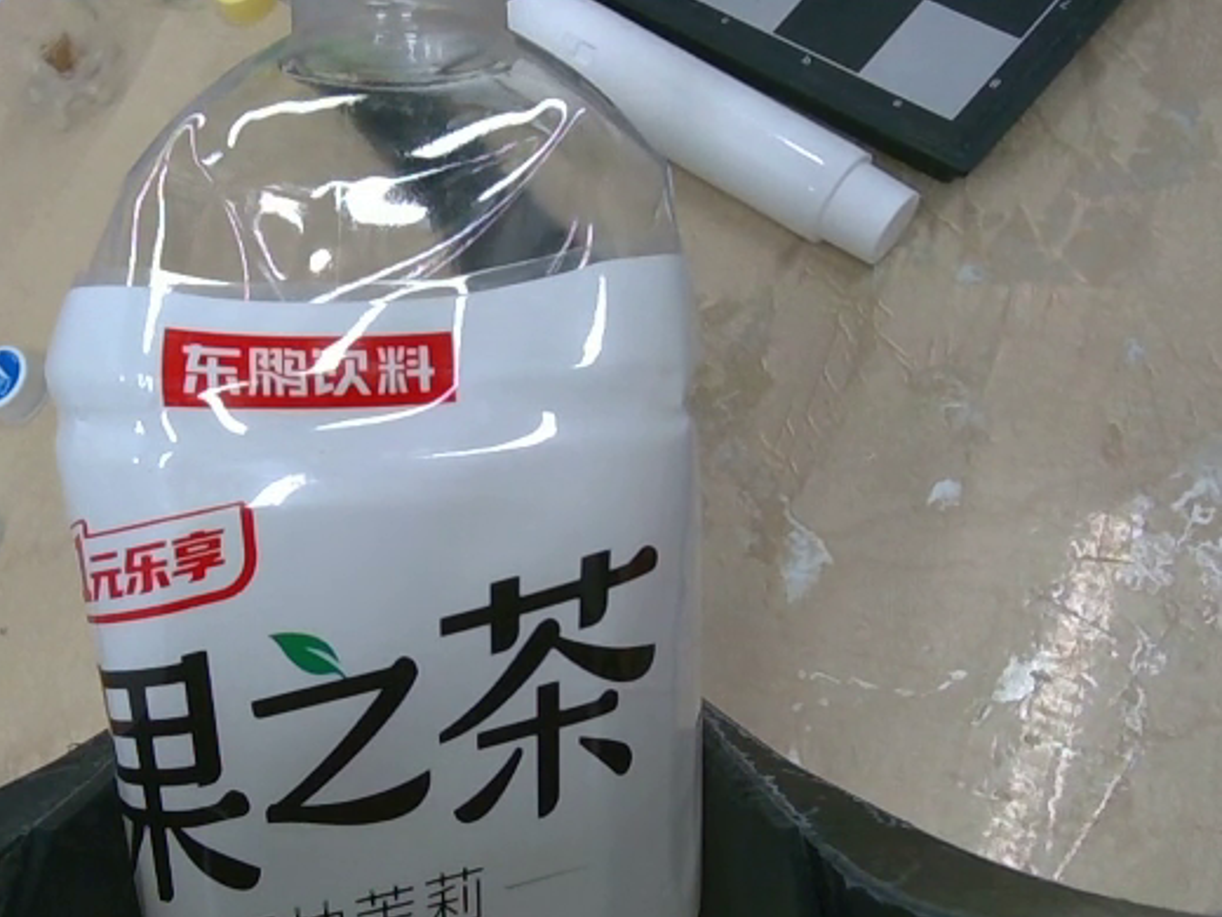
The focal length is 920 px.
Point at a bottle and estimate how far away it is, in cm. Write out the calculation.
Position in the image: (372, 358)
Edge pixels: (79, 555), (692, 544)
Span in pixels = √((692 − 79)² + (555 − 544)²) = 613 px
True span ≈ 6.1 cm
Distance = focal length × true span / span in pixels = 920 × 6.1 / 613 = 9.2 cm
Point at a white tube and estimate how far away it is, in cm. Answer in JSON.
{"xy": [729, 135], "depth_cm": 30.5}
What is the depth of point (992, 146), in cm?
28.6
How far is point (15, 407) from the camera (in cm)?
38.4
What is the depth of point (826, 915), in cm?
7.8
